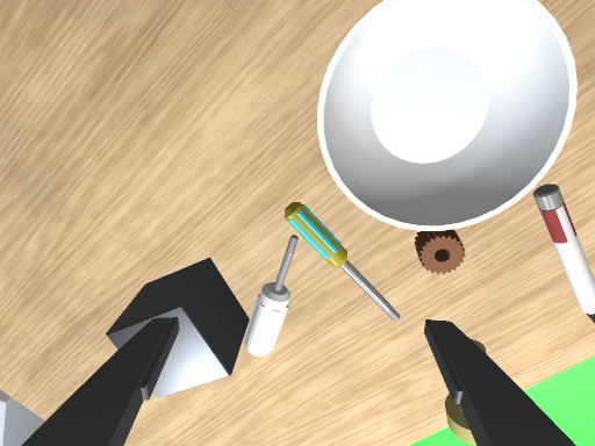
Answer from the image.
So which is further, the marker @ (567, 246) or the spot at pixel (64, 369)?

The spot at pixel (64, 369) is further.

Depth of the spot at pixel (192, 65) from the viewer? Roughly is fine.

It's 9 inches away.

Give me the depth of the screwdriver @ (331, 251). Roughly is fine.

Estimated at 10 inches.

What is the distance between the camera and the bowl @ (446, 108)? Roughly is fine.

Approximately 8 inches.

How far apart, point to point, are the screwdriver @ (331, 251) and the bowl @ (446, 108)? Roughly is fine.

Roughly 4 inches.

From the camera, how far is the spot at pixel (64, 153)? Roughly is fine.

Approximately 10 inches.

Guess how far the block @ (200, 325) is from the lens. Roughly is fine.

The depth is 9 inches.

